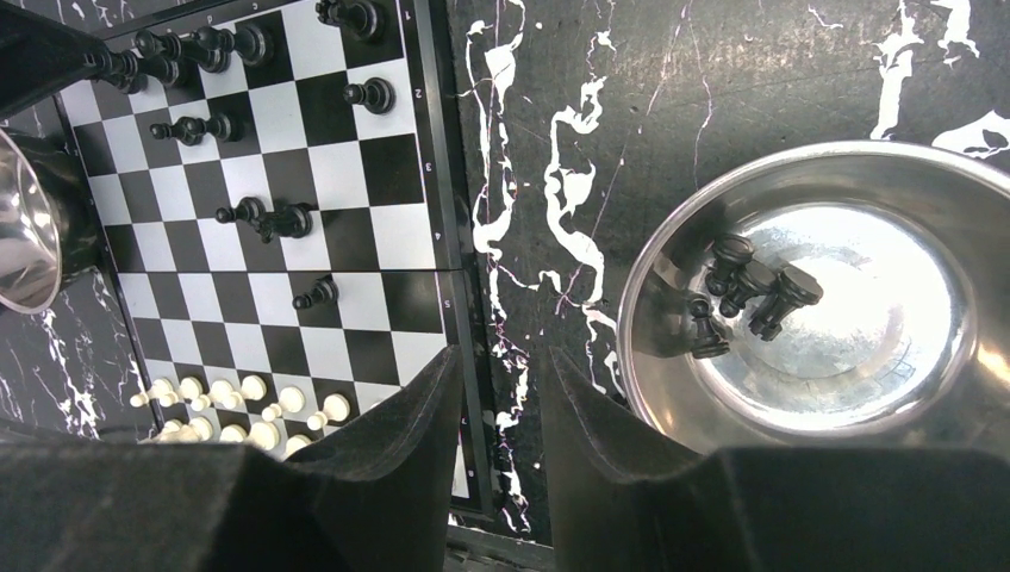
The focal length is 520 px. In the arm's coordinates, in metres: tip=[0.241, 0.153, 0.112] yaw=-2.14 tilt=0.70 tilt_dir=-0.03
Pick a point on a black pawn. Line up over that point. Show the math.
Black pawn: at (800, 292)
Going straight down, the gripper lands at: (590, 280)
Error right in the picture ≈ 0.084 m
Error up in the picture ≈ 0.008 m (measured parallel to the ground, though from here the point appears below the landing spot)
Picture right, in the arm's axes = (cos(yaw), sin(yaw)) = (cos(-2.14), sin(-2.14)) = (-0.539, -0.842)
Picture up, in the arm's axes = (-sin(yaw), cos(yaw)) = (0.842, -0.539)
Move = error right × picture right + error up × picture up = 0.084 × (-0.539, -0.842) + 0.008 × (0.842, -0.539) = (-0.039, -0.075) m
New position = tip + move = (0.241, 0.153) + (-0.039, -0.075) = (0.202, 0.078) m
Length of the move = √((-0.039)² + (-0.075)²) = 0.085 m
Lined up before the move (within 0.02 m)? 0.085 ≥ 0.02, so no
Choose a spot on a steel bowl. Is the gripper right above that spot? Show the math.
Steel bowl: at (36, 279)
Going straight down, the gripper lands at: (590, 280)
Error right in the picture ≈ -0.418 m
Error up in the picture ≈ -0.036 m
Picture right, in the arm's axes = (cos(yaw), sin(yaw)) = (cos(-2.14), sin(-2.14)) = (-0.539, -0.842)
Picture up, in the arm's axes = (-sin(yaw), cos(yaw)) = (0.842, -0.539)
Move = error right × picture right + error up × picture up = -0.418 × (-0.539, -0.842) + (-0.036) × (0.842, -0.539) = (0.195, 0.371) m
New position = tip + move = (0.241, 0.153) + (0.195, 0.371) = (0.436, 0.524) m
Length of the move = √(0.195² + 0.371²) = 0.419 m
Lined up (within 0.02 m)? 0.419 ≥ 0.02, so no
